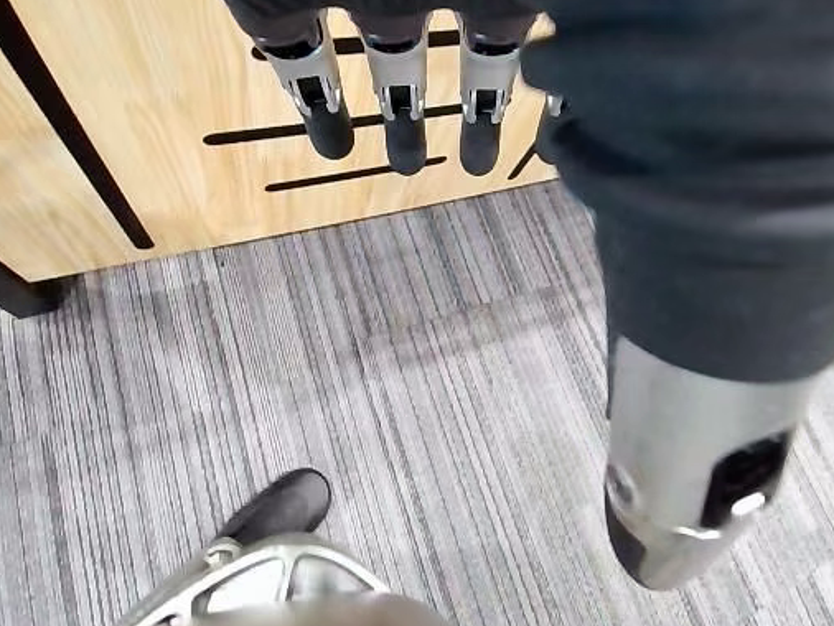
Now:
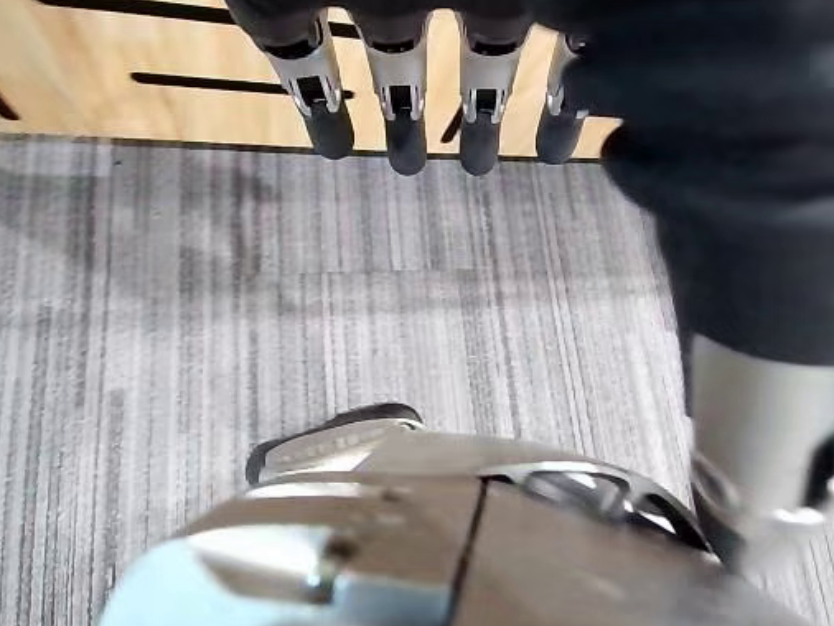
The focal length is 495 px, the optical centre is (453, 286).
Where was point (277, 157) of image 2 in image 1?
[356, 225]
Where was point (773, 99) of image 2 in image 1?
on the gripper
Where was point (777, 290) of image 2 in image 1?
on the gripper
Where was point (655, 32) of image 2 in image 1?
on the gripper
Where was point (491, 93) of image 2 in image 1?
on the gripper
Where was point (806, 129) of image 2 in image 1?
on the gripper
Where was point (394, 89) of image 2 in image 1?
on the gripper
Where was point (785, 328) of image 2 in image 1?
on the gripper
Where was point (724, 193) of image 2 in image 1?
on the gripper
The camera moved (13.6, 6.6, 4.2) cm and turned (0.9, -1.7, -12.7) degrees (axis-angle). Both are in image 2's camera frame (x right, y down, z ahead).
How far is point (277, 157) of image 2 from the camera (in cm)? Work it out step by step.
In image 1: (356, 225)
Lens distortion: small
With the camera's turn undone = (356, 225) rotated by (-0.9, 1.7, 12.7) degrees = (386, 215)
Parallax in x = 386 - 277 = 109 px
Pixels from centre = 386 - 453 = -67 px
Depth = (focal length × move right - pixels from centre × move ahead) / parallax = (495 × 13.6 - (-67) × 4.2) / 109 = (6732 - (-281.4)) / 109 = 7013.4 / 109 = 64.3 cm
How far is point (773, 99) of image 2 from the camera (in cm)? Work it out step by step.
In image 1: it moves with the camera, so can't triangulate
Depth ≈ 4.8 cm
